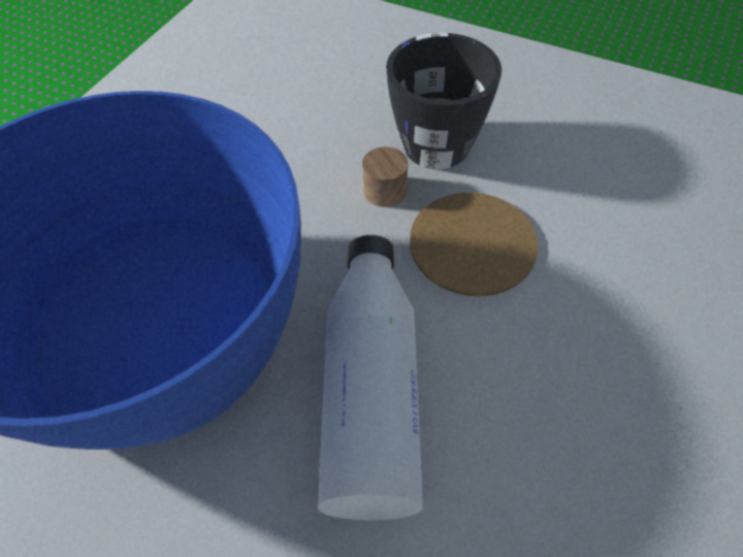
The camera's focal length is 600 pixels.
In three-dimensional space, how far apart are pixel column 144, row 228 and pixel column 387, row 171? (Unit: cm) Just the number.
17.4
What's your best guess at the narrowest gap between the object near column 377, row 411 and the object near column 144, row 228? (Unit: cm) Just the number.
2.2
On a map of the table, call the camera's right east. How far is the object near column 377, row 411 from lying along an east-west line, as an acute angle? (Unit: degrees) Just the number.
90
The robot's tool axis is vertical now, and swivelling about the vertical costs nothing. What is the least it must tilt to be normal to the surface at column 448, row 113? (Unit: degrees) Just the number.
85
